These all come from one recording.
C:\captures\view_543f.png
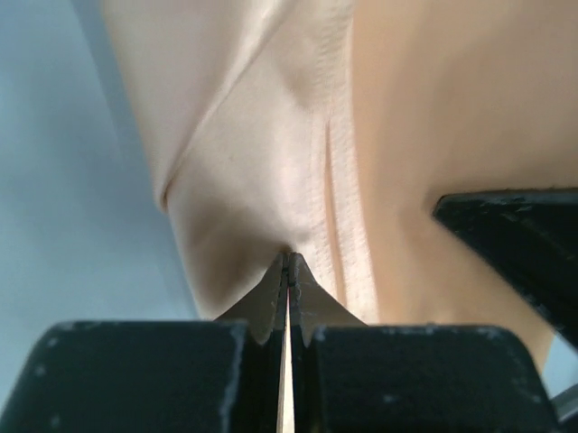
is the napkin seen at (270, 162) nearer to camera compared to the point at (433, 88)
yes

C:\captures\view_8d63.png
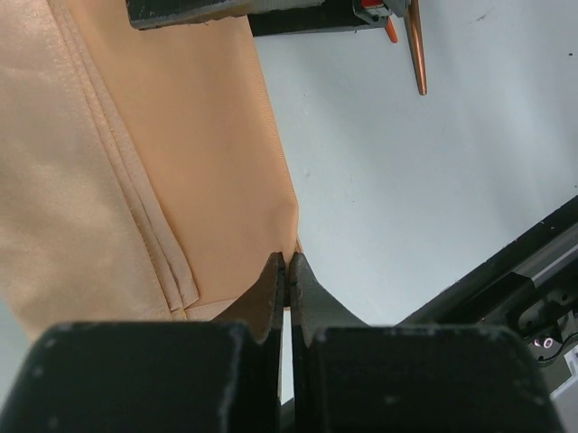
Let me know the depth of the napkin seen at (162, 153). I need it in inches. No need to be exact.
The range from the camera to the napkin seen at (162, 153) is 7 inches.

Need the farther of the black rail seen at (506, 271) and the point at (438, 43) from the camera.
In this photo, of the black rail seen at (506, 271) and the point at (438, 43), the more distant one is the black rail seen at (506, 271).

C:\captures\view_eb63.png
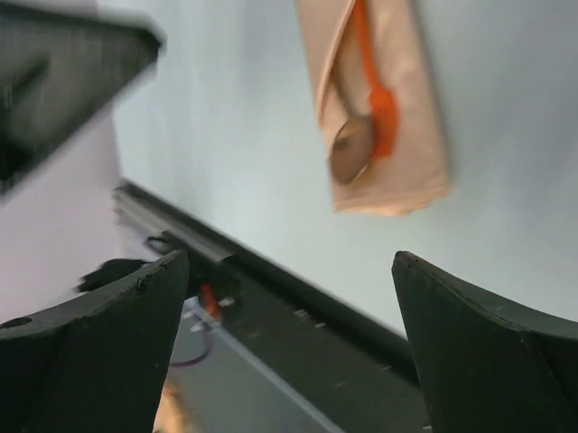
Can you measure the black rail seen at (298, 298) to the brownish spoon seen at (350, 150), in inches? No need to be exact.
In the real scene, the black rail seen at (298, 298) and the brownish spoon seen at (350, 150) are separated by 8 inches, point to point.

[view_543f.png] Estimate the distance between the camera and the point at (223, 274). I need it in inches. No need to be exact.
Relative to the camera, the point at (223, 274) sits at a depth of 5 inches.

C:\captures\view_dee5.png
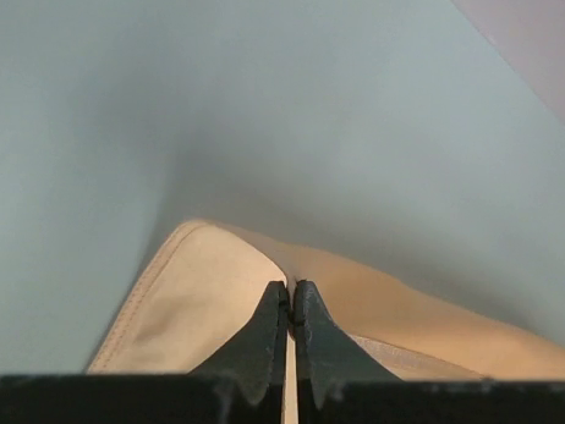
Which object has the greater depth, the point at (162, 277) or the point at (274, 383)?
Between the point at (162, 277) and the point at (274, 383), the greater distance from the camera belongs to the point at (162, 277).

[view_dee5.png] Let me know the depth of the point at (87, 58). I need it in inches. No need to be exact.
The range from the camera to the point at (87, 58) is 9 inches.

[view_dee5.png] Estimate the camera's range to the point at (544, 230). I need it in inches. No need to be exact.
The point at (544, 230) lies at roughly 13 inches from the camera.

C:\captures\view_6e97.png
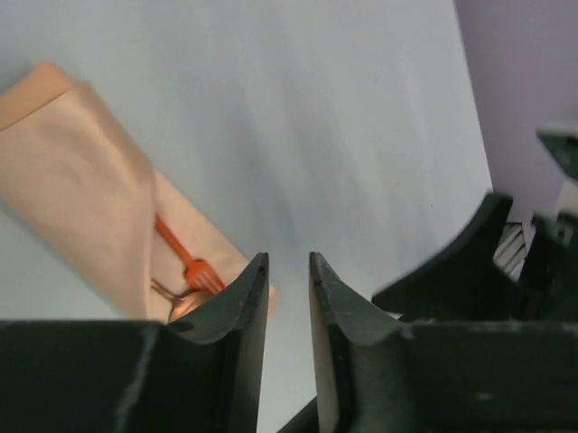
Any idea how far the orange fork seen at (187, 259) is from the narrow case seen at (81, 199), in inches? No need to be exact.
The Euclidean distance from the orange fork seen at (187, 259) to the narrow case seen at (81, 199) measures 3 inches.

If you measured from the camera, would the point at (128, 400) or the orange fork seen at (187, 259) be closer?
Of the orange fork seen at (187, 259) and the point at (128, 400), the one nearer the lens is the point at (128, 400).

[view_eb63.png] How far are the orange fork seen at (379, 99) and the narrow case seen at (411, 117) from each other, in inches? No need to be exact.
The actual distance between the orange fork seen at (379, 99) and the narrow case seen at (411, 117) is close to 1 inch.

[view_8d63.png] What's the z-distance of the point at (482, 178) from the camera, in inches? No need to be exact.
The estimated depth of the point at (482, 178) from the camera is 10 inches.

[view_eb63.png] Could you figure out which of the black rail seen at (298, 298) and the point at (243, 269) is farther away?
As for the black rail seen at (298, 298) and the point at (243, 269), the farther away is the point at (243, 269).

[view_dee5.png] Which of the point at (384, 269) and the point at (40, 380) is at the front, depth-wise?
Measured from the camera, the closer of the point at (384, 269) and the point at (40, 380) is the point at (40, 380).

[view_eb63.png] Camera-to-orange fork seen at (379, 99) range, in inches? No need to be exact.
From the lens, the orange fork seen at (379, 99) is about 10 inches away.

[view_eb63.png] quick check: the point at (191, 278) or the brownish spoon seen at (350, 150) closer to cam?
Of the point at (191, 278) and the brownish spoon seen at (350, 150), the shallower in depth is the brownish spoon seen at (350, 150).

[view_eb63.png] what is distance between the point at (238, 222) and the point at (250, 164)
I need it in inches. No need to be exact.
The distance separating the point at (238, 222) and the point at (250, 164) is roughly 3 inches.

